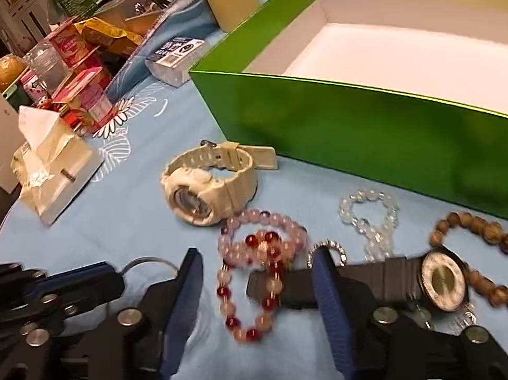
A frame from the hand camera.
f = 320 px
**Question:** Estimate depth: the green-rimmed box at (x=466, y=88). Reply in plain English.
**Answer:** Looking through the camera, the green-rimmed box at (x=466, y=88) is about 0.212 m away.

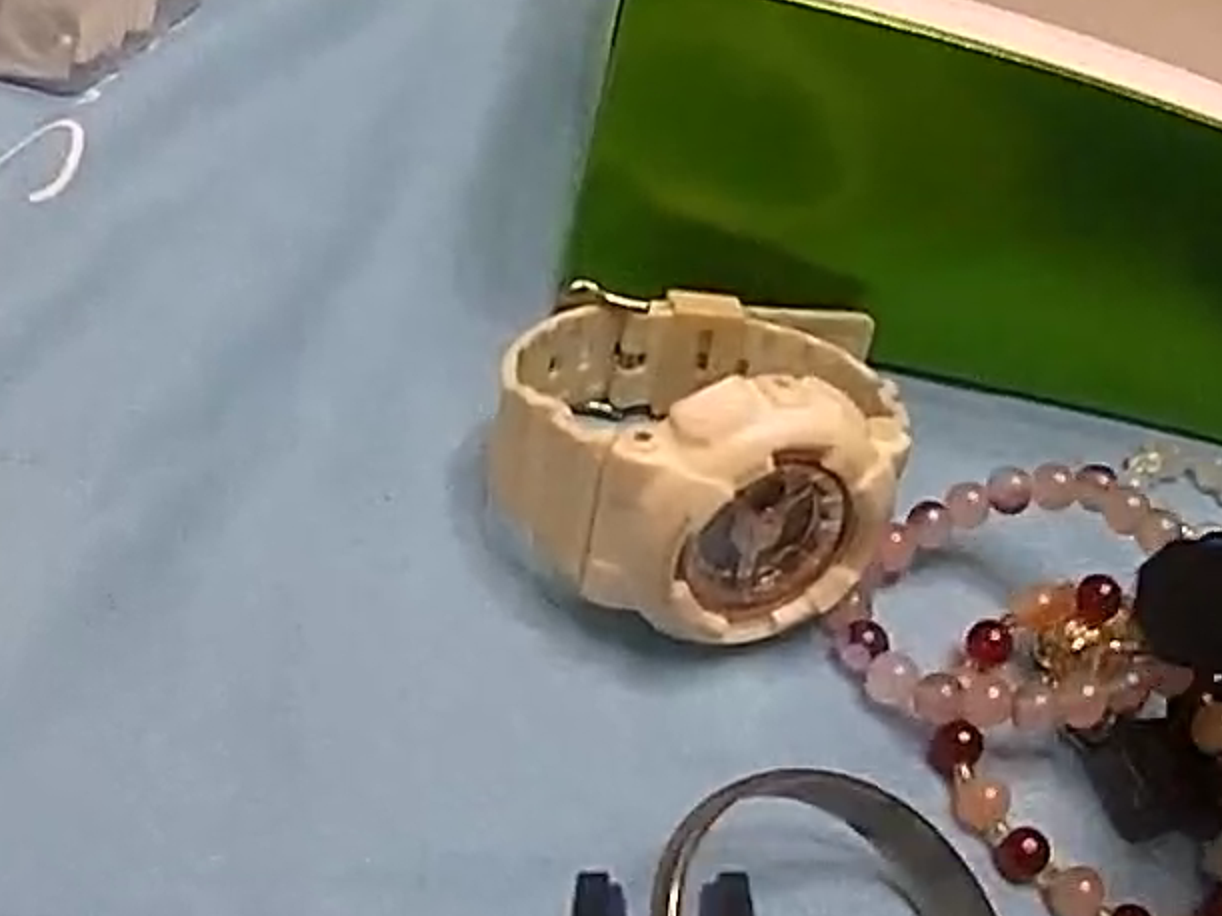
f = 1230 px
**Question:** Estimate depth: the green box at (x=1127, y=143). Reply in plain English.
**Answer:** Looking through the camera, the green box at (x=1127, y=143) is about 0.194 m away.

